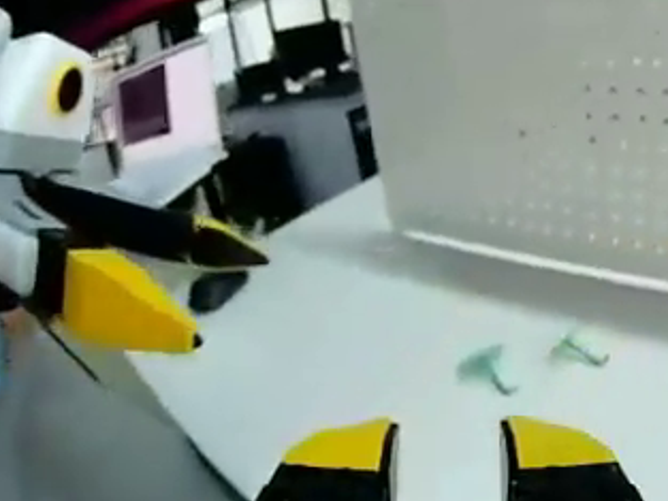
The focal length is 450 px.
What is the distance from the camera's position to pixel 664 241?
0.347m

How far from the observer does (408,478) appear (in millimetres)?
293

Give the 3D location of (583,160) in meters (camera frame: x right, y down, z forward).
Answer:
(0.235, -0.085, 0.378)

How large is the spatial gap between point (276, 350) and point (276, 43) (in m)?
2.897

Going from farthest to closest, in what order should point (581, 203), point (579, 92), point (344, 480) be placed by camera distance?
point (581, 203) > point (579, 92) > point (344, 480)

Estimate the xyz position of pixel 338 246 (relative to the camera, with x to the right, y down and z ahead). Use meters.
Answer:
(0.006, -0.006, 0.656)

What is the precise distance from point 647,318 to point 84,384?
0.639 metres

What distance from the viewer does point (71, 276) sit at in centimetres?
12.3

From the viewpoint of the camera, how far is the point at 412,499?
0.275 m

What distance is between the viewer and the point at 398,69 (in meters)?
0.501

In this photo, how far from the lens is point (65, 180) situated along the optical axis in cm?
21.1

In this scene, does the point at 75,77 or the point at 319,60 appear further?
the point at 319,60

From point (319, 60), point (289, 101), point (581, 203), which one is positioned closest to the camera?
point (581, 203)

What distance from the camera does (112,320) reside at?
0.125 m

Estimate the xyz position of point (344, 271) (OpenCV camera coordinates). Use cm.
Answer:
(1.4, 2.8, 58.9)

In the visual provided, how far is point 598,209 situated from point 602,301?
9.3 centimetres

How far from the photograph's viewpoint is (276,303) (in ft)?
1.832

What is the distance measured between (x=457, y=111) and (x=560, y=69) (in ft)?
0.439

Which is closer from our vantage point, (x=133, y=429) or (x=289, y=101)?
(x=133, y=429)

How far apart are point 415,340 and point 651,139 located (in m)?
0.293

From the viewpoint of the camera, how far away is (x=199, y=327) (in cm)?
55.4

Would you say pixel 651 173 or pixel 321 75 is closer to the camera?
pixel 651 173

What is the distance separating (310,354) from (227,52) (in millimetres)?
5958
